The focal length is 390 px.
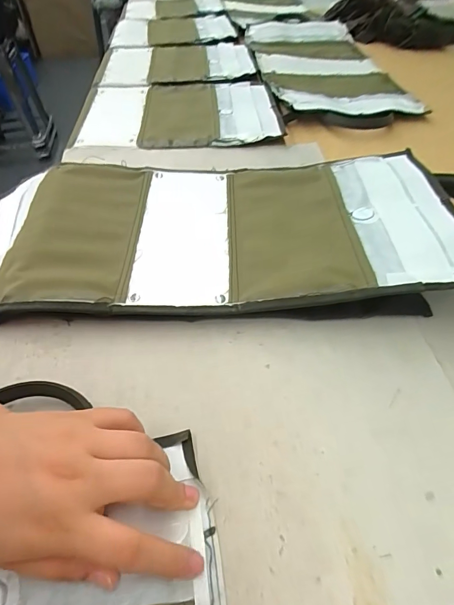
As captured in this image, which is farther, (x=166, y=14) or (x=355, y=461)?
(x=166, y=14)

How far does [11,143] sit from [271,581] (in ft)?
8.873

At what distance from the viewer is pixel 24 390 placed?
11.05 inches

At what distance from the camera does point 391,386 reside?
0.306 m

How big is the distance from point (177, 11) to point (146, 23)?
0.309 feet

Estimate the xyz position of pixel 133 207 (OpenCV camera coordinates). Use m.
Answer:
(-0.103, -0.105, 0.431)

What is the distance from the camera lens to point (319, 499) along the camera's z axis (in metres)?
0.249

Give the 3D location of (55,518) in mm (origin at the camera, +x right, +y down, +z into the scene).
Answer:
(-85, 107, 194)

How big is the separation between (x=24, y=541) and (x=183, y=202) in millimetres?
339

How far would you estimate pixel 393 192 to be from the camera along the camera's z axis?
410 millimetres

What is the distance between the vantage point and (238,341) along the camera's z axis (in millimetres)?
332

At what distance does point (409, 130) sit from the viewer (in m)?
0.615

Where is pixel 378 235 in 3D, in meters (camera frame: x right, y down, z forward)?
(0.143, -0.064, 0.372)

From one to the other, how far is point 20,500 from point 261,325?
21.5 cm

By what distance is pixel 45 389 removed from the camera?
0.281 meters

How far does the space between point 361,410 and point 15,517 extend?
8.91 inches

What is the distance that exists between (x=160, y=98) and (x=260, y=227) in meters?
0.457

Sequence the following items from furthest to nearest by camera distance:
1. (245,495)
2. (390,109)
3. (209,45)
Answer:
(209,45) → (390,109) → (245,495)

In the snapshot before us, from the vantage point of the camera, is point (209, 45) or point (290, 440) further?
point (209, 45)

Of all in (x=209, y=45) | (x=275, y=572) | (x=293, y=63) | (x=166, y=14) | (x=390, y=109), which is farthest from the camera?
(x=166, y=14)

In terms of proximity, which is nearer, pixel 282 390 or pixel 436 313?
pixel 282 390

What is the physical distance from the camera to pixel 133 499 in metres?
0.209

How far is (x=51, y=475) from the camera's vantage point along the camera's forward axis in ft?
0.660
